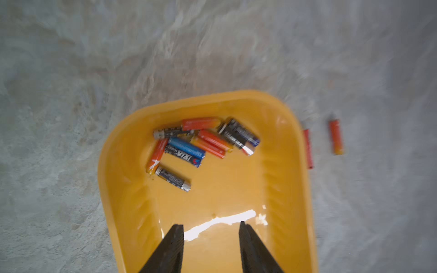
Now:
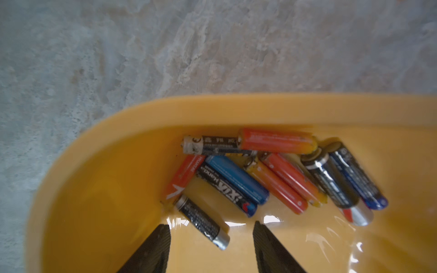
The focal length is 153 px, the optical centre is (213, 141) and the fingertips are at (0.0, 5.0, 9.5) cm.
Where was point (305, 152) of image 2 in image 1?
[216, 125]
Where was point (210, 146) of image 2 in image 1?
[168, 132]
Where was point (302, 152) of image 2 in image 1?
[215, 126]
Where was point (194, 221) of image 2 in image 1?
[168, 179]
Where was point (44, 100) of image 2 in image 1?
[53, 124]
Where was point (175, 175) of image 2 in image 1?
[152, 153]
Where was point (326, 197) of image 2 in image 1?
[232, 146]
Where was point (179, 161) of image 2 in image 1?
[153, 145]
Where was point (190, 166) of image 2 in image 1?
[160, 146]
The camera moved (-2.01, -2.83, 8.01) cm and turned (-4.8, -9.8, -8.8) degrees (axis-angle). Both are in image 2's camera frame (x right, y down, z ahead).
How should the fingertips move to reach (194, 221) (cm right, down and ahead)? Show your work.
In image 1: (168, 179)
Lens distortion: small
Without the rotation = (168, 179) rotated by (4.8, 9.8, 8.8) degrees = (192, 160)
Disparity in y = 160 - 221 = -61 px
Pixels from centre = 160 - 141 = 19 px
Depth = (focal length · move down - pixels from centre · move ahead) / disparity = (153 · (-2.83) - 19 · 8.01) / (-61) = (-432.99 - 152.19) / (-61) = -585.18 / (-61) = 9.6 cm
Right of the camera ≈ -1.2 cm
Down from the camera ≈ 4.7 cm
From the fingertips = (right, down, depth) - fingertips = (-1.2, 4.7, 9.6) - (0.0, 5.0, 9.5) = (-1.2, -0.3, 0.1) cm
Would the fingertips close on that exact spot? yes
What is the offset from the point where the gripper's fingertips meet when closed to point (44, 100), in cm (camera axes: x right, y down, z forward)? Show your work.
In image 1: (53, 124)
Lens distortion: small
Without the rotation = (53, 124) rotated by (4.8, 9.8, 8.8) degrees = (102, 95)
Disparity in x = 102 - 44 = 58 px
Pixels from centre = 102 - 213 = -111 px
Depth = (focal length · move right - pixels from centre · move ahead) / disparity = (153 · (-2.01) - (-111) · 8.01) / 58 = (-307.53 - (-889.11)) / 58 = 581.58 / 58 = 10.0 cm
Right of the camera ≈ -11.1 cm
Down from the camera ≈ -2.5 cm
From the fingertips = (right, down, depth) - fingertips = (-11.1, -2.5, 10.0) - (0.0, 5.0, 9.5) = (-11.1, -7.5, 0.5) cm
Would the fingertips close on that exact spot? no
